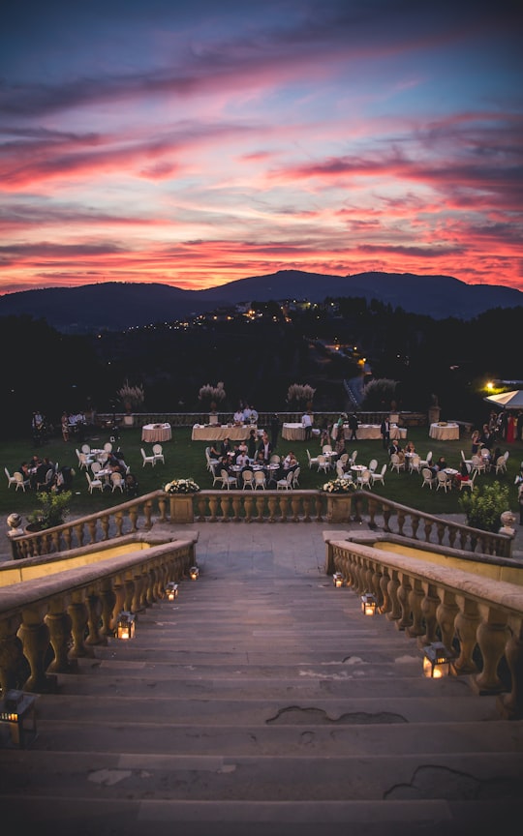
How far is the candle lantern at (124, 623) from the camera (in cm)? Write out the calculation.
Endpoints: (126, 611), (125, 639)
Real size ≈ 25.2 cm
Size in pixels = √((126 - 125)² + (639 - 611)²) = 28 px
Focal length ≈ 530 px
Distance = focal length · real size / size in pixels = 530 · 25.2 / 28 = 477.0 cm
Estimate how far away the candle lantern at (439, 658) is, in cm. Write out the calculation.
Endpoints: (437, 641), (437, 678)
Real size ≈ 24.0 cm
Size in pixels = 678 - 641 = 37 px
Distance = focal length · real size / size in pixels = 530 · 24.0 / 37 = 343.8 cm
